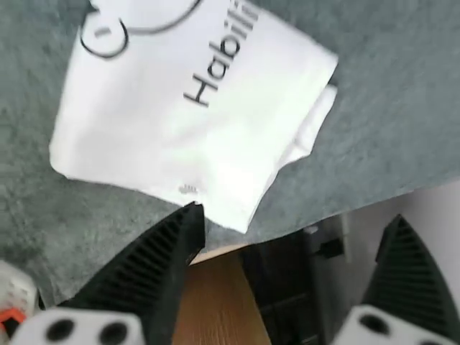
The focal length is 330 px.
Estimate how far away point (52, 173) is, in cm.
24.3
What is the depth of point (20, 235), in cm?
25.5
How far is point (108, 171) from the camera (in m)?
0.220
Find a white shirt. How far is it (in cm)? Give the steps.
Location: (180, 108)
Opposite edges: (69, 61), (315, 138)
Apparent span = √((315 - 69)² + (138 - 61)²) = 258 px
Actual span ≈ 17.7 cm
Distance from the camera = focal length × actual span / apparent span = 330 × 17.7 / 258 = 22.6 cm
